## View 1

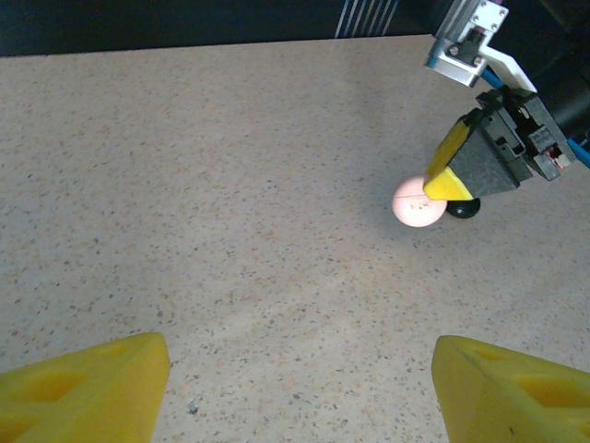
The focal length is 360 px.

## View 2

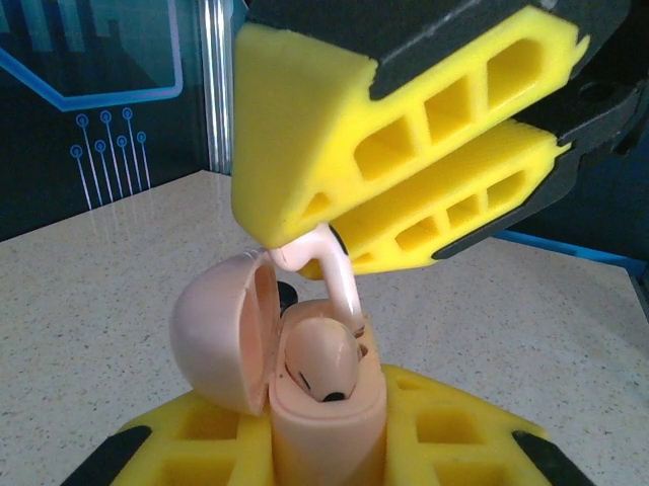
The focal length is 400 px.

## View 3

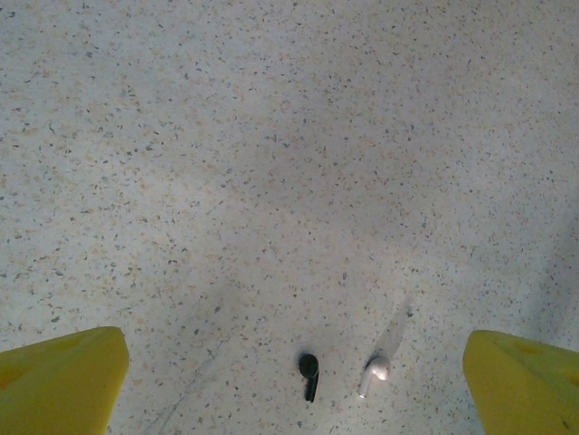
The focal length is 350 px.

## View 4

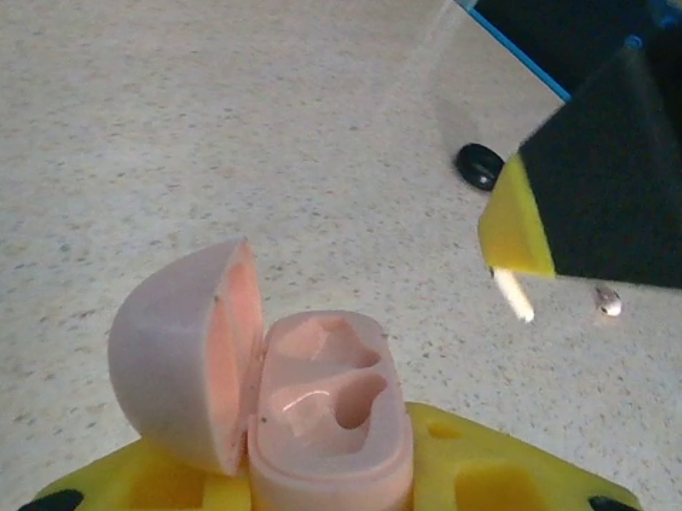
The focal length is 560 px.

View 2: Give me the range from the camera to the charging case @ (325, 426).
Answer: Maybe 5.8 cm.
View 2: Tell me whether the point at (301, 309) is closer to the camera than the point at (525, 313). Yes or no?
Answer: yes
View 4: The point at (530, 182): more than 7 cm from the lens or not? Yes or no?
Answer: yes
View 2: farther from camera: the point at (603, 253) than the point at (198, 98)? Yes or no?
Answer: no
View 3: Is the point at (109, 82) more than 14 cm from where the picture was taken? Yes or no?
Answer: yes
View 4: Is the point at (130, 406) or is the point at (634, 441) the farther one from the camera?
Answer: It's the point at (634, 441).
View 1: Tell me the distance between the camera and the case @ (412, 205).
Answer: About 32.4 cm from the camera.
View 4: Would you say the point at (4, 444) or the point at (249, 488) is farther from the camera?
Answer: The point at (4, 444) is the more distant one.
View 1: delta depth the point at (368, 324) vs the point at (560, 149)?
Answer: Around 5.4 cm deeper.
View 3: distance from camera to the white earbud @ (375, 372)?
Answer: The white earbud @ (375, 372) sits about 25.4 cm away.
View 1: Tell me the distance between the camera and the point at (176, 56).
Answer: Around 46.7 cm.
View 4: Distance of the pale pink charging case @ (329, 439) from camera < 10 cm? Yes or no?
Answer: yes
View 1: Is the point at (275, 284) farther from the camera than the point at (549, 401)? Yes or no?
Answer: yes
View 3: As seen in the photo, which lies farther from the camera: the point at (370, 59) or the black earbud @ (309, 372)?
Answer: It would be the point at (370, 59).
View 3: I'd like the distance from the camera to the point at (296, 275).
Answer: 25.1 cm.
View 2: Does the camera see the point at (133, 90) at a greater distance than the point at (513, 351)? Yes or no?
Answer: yes
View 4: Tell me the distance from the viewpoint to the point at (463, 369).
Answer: It's 33.0 cm away.
